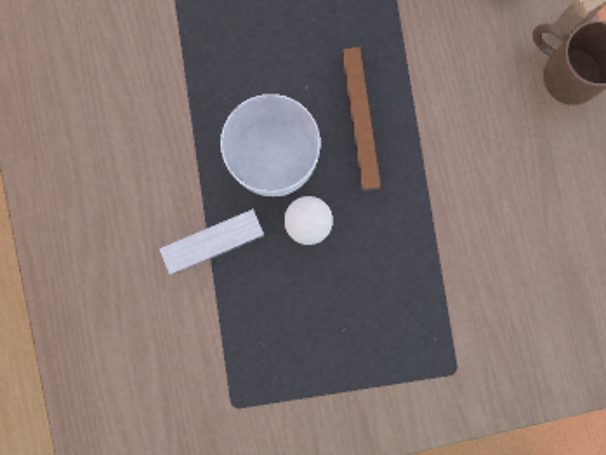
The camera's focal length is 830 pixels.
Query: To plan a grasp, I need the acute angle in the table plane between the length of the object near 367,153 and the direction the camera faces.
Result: 4 degrees
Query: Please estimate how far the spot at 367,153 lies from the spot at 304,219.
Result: 10.9 cm
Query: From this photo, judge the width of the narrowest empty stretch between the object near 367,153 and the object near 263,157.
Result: 4.7 cm
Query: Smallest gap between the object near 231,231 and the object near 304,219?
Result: 2.5 cm
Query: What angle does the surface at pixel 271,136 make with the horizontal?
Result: 0 degrees
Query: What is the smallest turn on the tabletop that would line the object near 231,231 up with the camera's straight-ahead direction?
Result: 71 degrees
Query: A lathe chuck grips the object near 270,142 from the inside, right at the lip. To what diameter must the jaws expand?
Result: 9.9 cm
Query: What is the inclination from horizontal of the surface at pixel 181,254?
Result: 0 degrees
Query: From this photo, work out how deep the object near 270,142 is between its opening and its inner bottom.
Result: 8.3 cm
